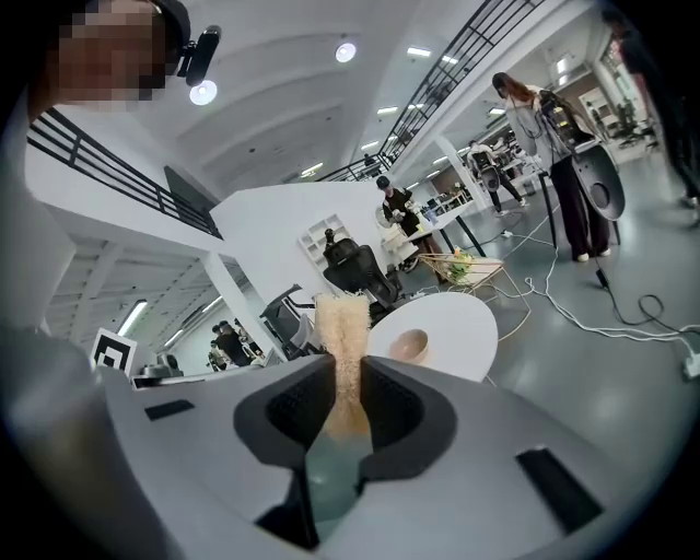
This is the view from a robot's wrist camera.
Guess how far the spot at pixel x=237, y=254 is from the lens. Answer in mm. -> About 3135 millimetres from the camera.
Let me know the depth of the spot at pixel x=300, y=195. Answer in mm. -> About 3426 millimetres from the camera.
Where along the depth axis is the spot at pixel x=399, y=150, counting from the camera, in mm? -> 4798 millimetres, roughly.
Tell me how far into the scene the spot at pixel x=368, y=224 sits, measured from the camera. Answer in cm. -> 372.0 centimetres or so.
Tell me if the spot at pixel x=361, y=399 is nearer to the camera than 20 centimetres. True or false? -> True.
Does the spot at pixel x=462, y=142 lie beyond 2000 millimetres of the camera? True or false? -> True.
